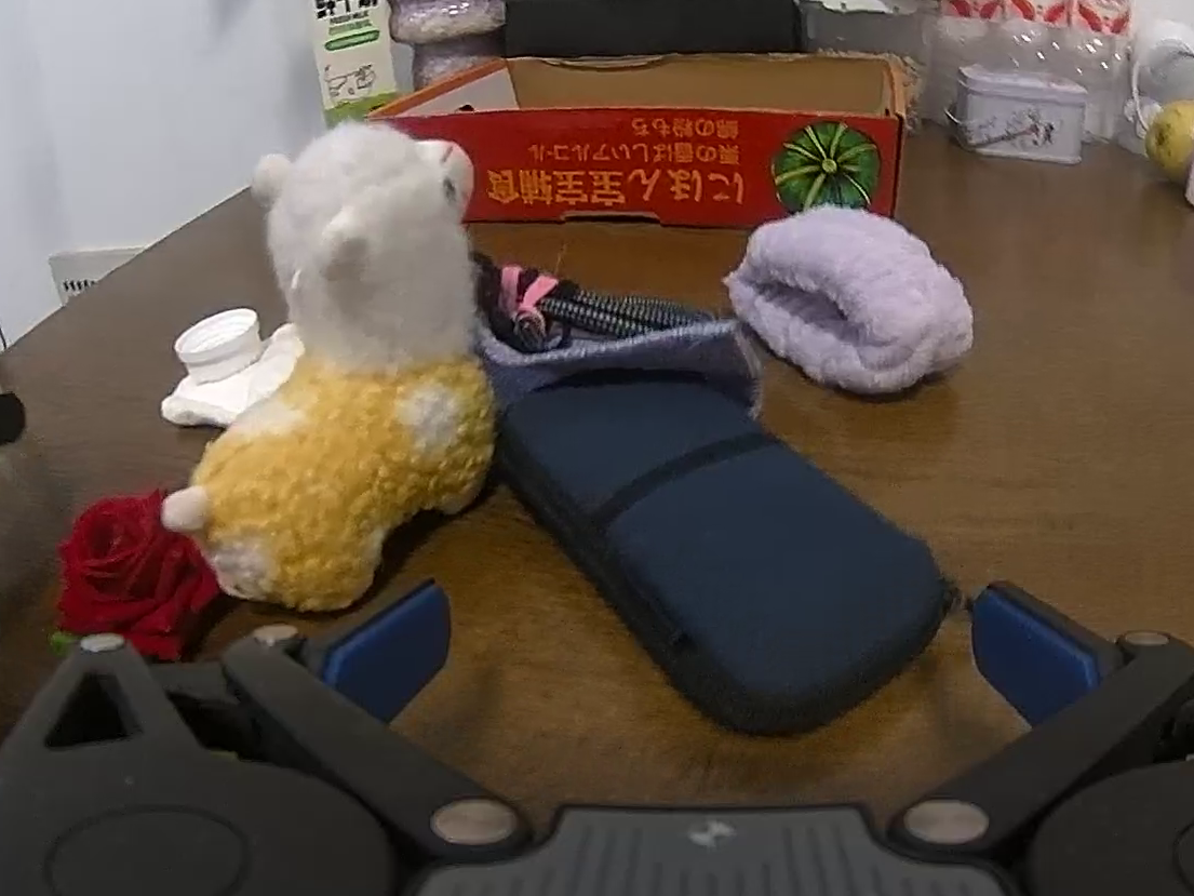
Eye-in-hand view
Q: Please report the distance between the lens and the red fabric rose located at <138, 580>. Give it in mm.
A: 171mm
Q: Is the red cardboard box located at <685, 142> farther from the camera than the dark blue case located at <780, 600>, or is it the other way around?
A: the red cardboard box
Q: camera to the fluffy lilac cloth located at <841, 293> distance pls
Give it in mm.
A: 277mm
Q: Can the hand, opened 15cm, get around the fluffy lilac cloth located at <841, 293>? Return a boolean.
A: true
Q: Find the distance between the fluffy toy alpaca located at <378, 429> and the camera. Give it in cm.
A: 19.9cm
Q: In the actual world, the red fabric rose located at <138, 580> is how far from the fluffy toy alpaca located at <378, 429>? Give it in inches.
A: 3.3in
